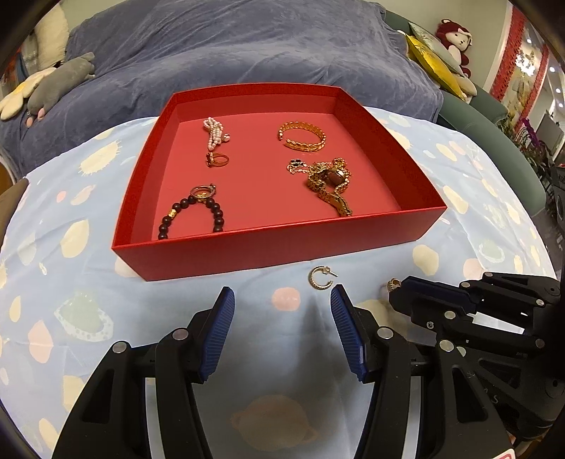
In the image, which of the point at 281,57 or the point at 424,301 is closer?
the point at 424,301

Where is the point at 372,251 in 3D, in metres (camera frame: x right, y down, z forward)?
(0.073, 0.011, 0.172)

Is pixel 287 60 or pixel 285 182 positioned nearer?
pixel 285 182

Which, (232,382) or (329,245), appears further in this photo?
(329,245)

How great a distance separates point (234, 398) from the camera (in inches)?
4.05

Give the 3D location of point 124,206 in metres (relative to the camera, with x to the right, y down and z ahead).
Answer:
(-0.105, -0.021, 0.115)

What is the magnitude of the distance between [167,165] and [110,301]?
0.153 meters

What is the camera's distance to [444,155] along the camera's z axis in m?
0.305

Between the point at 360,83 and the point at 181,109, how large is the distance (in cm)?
75.1

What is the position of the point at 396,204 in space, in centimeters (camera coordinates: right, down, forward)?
(11.6, -3.5, 20.4)

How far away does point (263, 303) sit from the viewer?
0.141 metres

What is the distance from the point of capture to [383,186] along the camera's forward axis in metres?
0.217

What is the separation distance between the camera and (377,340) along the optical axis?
0.072 meters

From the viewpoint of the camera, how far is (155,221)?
0.543 feet

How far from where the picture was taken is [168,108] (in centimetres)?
20.4

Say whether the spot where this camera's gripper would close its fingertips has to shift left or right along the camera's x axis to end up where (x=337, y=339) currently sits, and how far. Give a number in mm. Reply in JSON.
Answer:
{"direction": "right", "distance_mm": 36}

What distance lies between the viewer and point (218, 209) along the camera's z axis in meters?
0.172

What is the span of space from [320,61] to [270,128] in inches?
25.73

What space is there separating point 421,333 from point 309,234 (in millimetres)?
120

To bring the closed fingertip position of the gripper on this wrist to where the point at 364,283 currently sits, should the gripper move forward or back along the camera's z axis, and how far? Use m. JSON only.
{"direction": "forward", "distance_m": 0.025}

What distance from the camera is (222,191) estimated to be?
191 millimetres

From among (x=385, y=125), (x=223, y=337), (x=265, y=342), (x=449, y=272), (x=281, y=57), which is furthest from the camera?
(x=281, y=57)

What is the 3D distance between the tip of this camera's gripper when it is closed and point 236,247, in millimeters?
40

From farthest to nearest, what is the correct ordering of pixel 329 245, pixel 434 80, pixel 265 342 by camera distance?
pixel 434 80, pixel 329 245, pixel 265 342

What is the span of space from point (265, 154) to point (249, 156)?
0.018 metres

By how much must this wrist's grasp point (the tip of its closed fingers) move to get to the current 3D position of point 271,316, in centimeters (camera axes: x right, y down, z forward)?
(-0.8, 1.7, 0.6)

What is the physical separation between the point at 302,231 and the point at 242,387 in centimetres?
10.1
